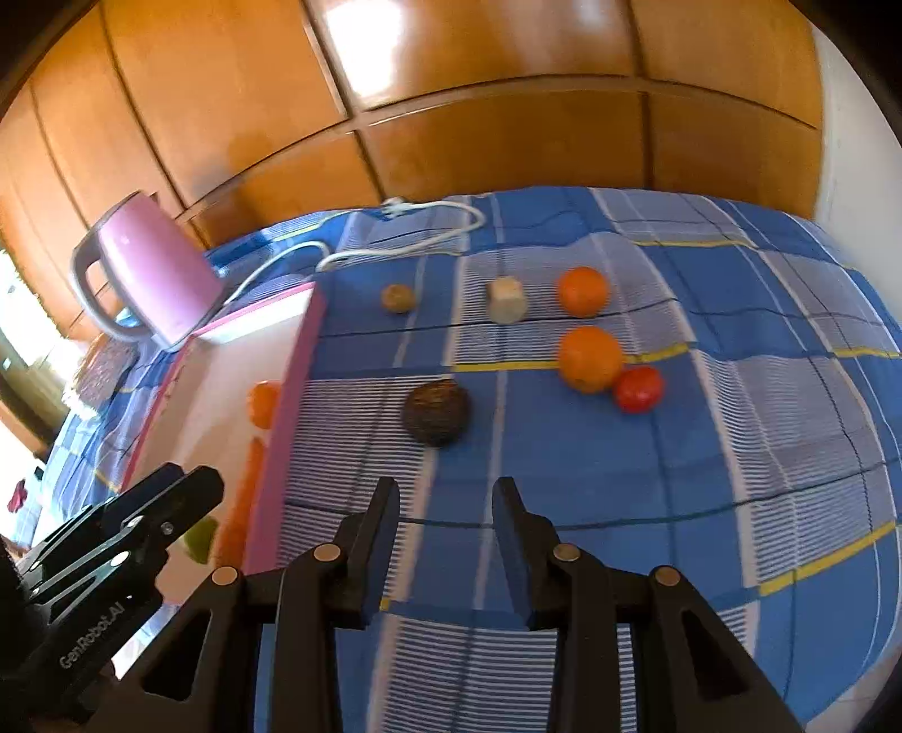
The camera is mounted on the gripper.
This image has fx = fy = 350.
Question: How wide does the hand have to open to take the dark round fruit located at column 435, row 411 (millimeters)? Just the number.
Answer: 41

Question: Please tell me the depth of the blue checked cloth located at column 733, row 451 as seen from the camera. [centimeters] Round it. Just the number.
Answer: 14

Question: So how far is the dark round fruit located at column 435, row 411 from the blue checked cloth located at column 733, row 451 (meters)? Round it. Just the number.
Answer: 0.17

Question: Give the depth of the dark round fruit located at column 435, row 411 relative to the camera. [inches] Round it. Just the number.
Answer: 8

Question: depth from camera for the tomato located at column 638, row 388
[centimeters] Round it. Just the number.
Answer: 17

